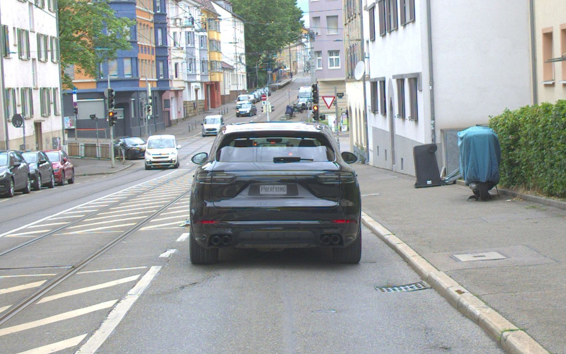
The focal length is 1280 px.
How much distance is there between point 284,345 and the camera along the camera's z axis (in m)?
9.16

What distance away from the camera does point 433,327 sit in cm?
1009

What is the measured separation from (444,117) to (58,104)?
1528 inches

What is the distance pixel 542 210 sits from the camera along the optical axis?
20.6 meters

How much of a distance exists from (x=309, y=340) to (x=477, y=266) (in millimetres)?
4412

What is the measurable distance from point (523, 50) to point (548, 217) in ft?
55.3

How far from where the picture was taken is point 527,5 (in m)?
35.0

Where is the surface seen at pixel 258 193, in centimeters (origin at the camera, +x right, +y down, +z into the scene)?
(-27, 17, 1354)

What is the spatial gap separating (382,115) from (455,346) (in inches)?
1871

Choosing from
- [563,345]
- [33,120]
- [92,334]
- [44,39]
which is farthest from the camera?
[44,39]

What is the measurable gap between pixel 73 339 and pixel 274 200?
420 centimetres

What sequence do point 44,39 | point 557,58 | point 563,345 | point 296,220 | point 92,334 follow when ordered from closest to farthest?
point 563,345 < point 92,334 < point 296,220 < point 557,58 < point 44,39

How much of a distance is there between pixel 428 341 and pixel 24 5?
180ft

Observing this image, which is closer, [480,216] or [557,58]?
[480,216]

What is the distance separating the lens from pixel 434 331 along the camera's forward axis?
9.87m

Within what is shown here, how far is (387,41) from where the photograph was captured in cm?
4862

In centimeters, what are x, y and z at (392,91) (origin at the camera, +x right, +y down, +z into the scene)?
(417, -326, 4877)

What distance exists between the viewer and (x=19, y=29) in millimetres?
60456

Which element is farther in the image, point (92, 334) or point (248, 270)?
point (248, 270)

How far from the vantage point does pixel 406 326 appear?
33.2ft

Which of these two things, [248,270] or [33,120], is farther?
[33,120]

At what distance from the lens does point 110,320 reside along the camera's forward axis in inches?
420

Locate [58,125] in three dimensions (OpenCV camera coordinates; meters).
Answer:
(-12.18, -2.79, 69.41)
